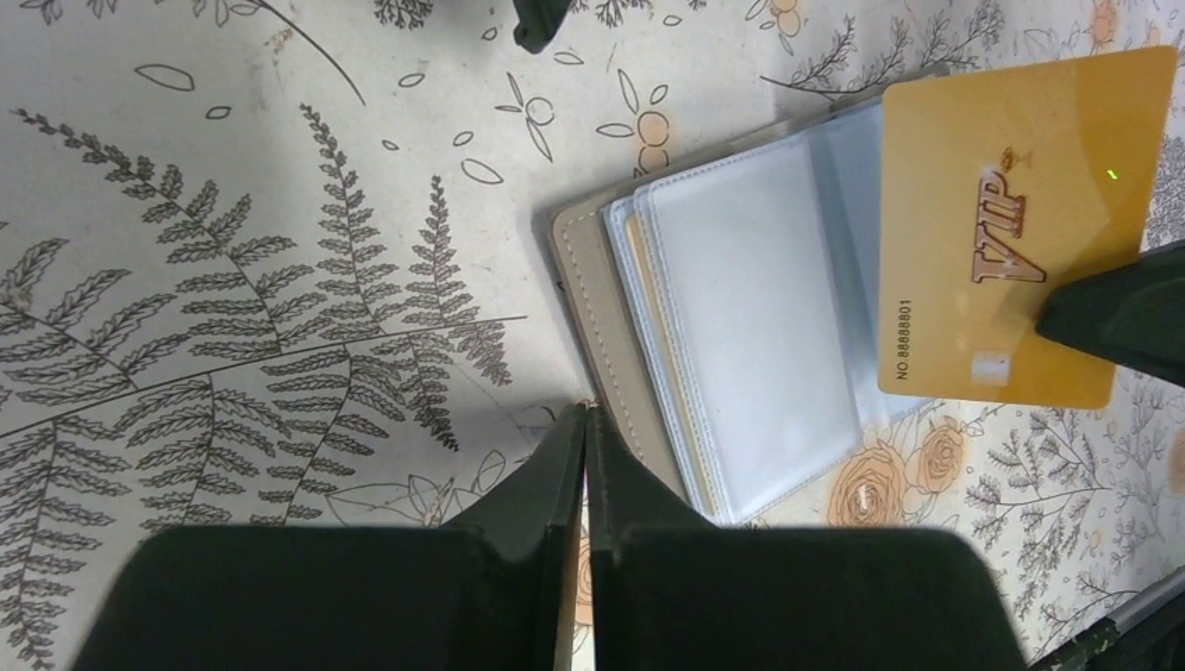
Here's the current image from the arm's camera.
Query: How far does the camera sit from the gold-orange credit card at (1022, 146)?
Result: Around 13.6 centimeters.
